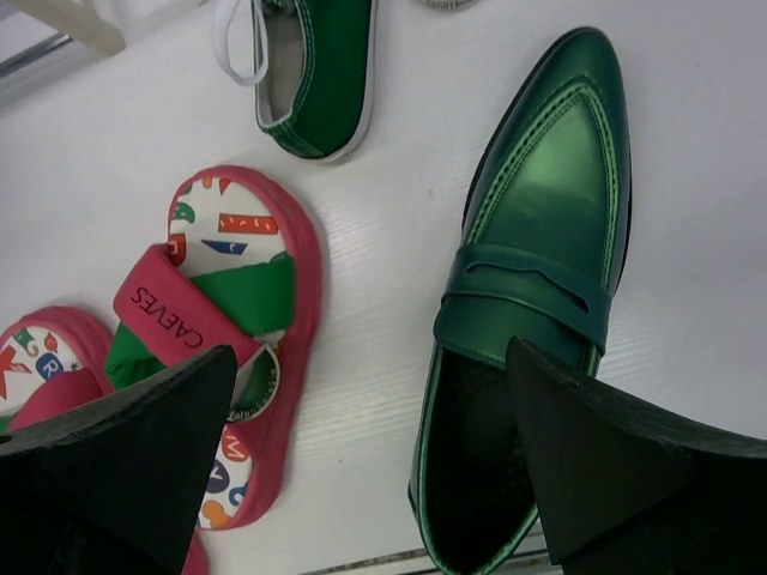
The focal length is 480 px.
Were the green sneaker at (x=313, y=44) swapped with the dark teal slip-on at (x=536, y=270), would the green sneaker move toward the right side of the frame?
yes
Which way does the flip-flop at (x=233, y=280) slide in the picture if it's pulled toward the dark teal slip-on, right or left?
right
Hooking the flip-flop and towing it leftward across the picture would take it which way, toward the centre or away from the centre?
away from the centre
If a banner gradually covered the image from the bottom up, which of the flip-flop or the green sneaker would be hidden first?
the flip-flop
